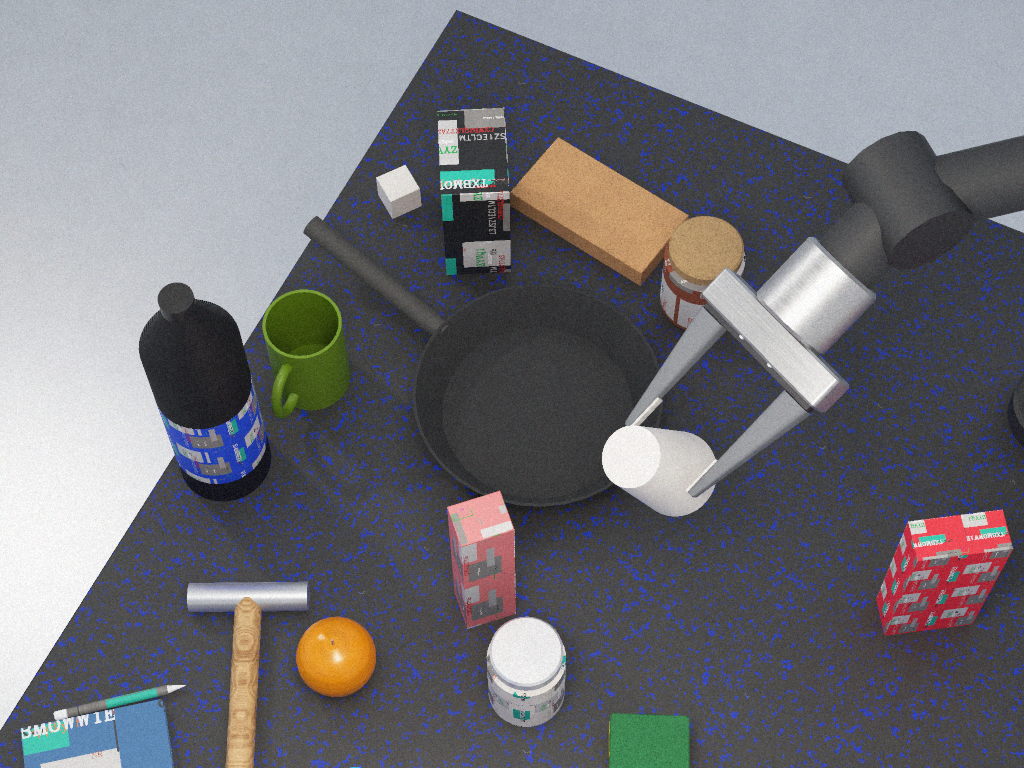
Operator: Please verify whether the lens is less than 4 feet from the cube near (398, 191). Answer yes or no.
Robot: no
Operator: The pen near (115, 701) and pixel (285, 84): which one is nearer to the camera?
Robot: pen near (115, 701)
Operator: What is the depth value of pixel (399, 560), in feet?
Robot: 6.2
